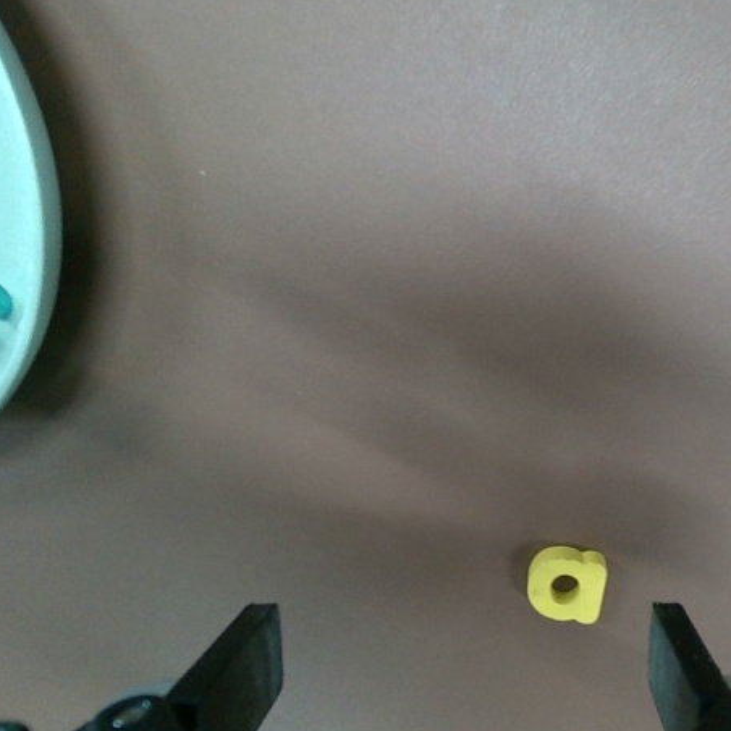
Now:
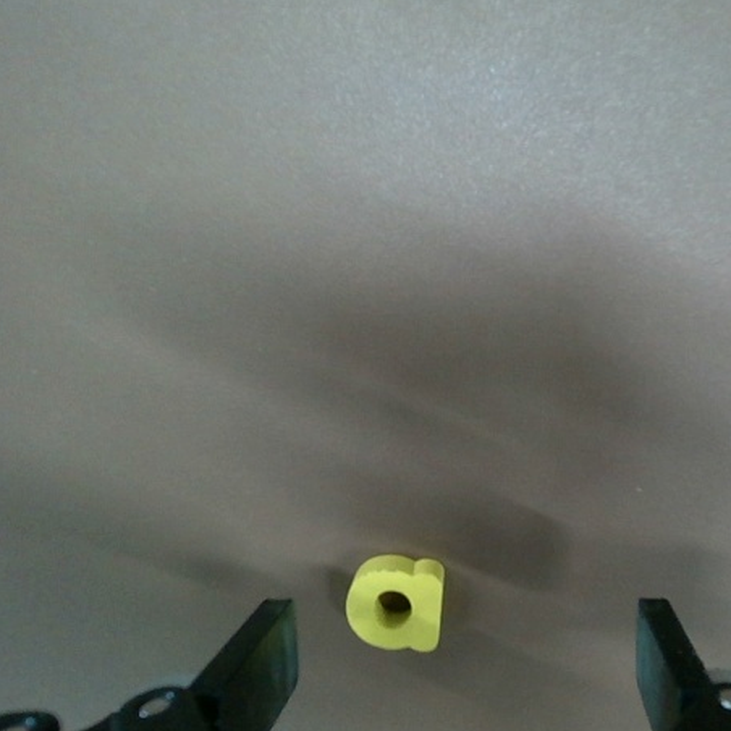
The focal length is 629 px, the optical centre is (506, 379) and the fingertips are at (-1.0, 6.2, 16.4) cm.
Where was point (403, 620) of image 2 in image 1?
[572, 597]
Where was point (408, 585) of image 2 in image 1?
[578, 570]
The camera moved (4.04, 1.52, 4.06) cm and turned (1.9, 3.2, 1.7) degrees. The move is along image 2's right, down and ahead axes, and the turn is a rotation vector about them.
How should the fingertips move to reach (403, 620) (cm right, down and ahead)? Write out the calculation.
In image 1: (572, 597)
Lens distortion: small
With the camera's turn undone = (572, 597) rotated by (-1.9, -3.2, -1.7) degrees = (544, 618)
Disparity in x = 544 - 403 = 141 px
Pixels from centre = 544 - 506 = 38 px
Depth = (focal length · move right - pixels from centre · move ahead) / disparity = (629 · 4.04 - 38 · 4.06) / 141 = (2541.16 - 154.28) / 141 = 2386.88 / 141 = 16.9 cm
Right of the camera = (x - centre x) · depth / focal length = (403 - 506) · 16.9 / 629 = -2.8 cm
Down from the camera = (y - centre y) · depth / focal length = (620 - 379) · 16.9 / 629 = 6.5 cm
Offset = (right, down, depth) - fingertips = (-2.8, 6.5, 16.9) - (-1.0, 6.2, 16.4) = (-1.8, 0.3, 0.5) cm
Would closing now pinch that exact spot? maybe
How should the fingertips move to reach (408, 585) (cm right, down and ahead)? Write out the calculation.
In image 1: (578, 570)
Lens distortion: small
With the camera's turn undone = (578, 570) rotated by (-1.9, -3.2, -1.7) degrees = (549, 590)
Disparity in x = 549 - 408 = 141 px
Pixels from centre = 549 - 506 = 43 px
Depth = (focal length · move right - pixels from centre · move ahead) / disparity = (629 · 4.04 - 43 · 4.06) / 141 = (2541.16 - 174.58) / 141 = 2366.58 / 141 = 16.8 cm
Right of the camera = (x - centre x) · depth / focal length = (408 - 506) · 16.8 / 629 = -2.6 cm
Down from the camera = (y - centre y) · depth / focal length = (585 - 379) · 16.8 / 629 = 5.5 cm
Offset = (right, down, depth) - fingertips = (-2.6, 5.5, 16.8) - (-1.0, 6.2, 16.4) = (-1.6, -0.7, 0.4) cm
Would closing now pinch that exact spot? yes
